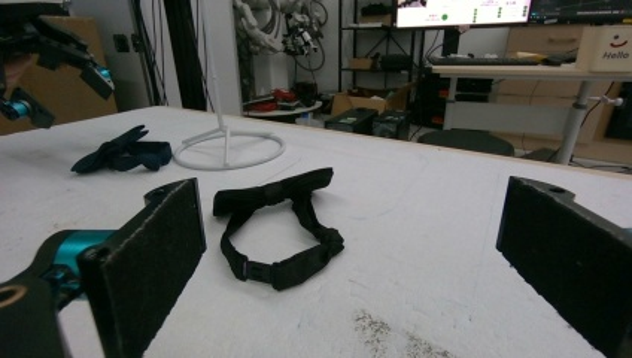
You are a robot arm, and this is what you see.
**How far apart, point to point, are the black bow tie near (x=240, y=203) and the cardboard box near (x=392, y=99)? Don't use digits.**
two hundred forty-six centimetres

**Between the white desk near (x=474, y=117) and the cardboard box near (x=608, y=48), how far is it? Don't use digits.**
sixty-four centimetres

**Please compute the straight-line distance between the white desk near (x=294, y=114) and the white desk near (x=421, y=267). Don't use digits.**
two hundred ninety-one centimetres

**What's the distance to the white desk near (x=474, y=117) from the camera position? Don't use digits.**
one hundred sixty-eight centimetres

